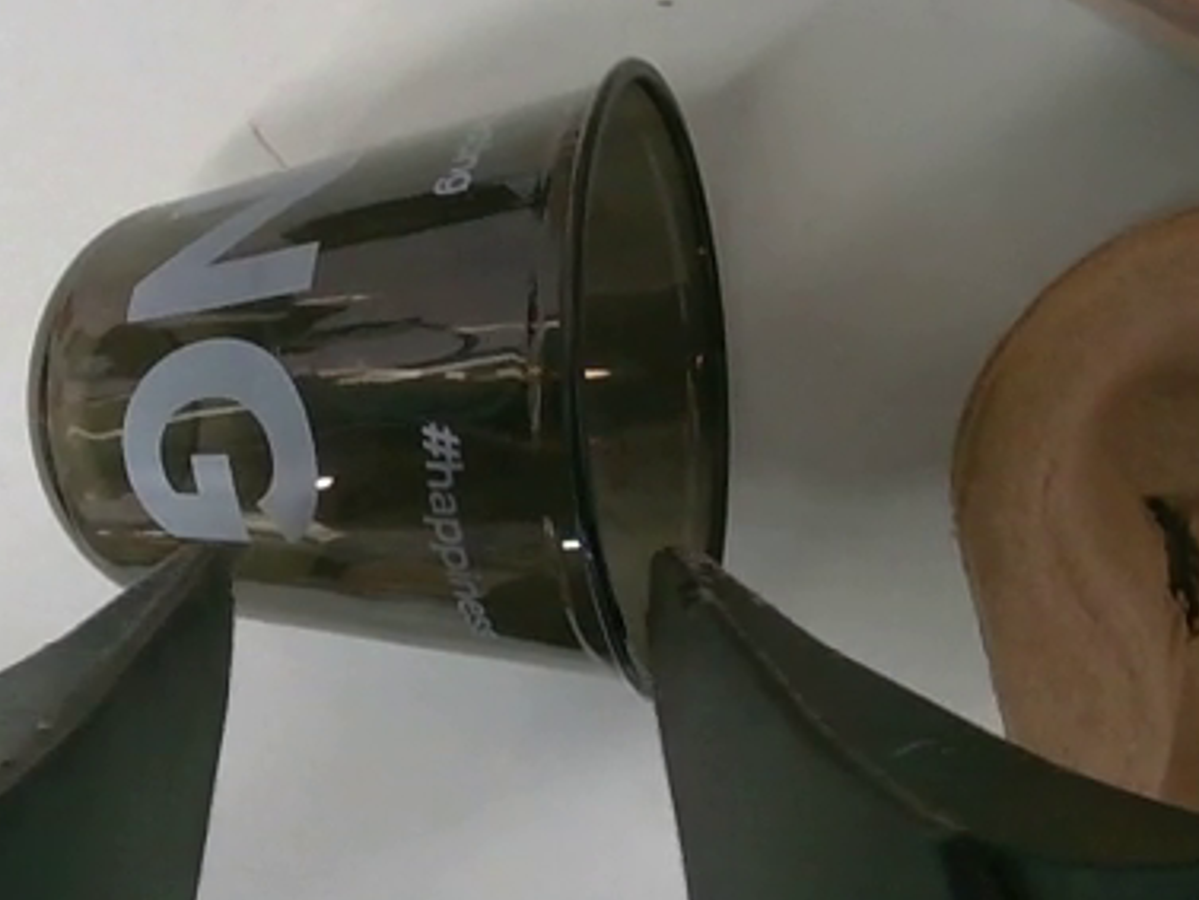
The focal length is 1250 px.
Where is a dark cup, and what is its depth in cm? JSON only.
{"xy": [415, 373], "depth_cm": 14.6}
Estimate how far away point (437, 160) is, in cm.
15.8
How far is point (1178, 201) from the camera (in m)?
0.193
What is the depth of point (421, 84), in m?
0.221
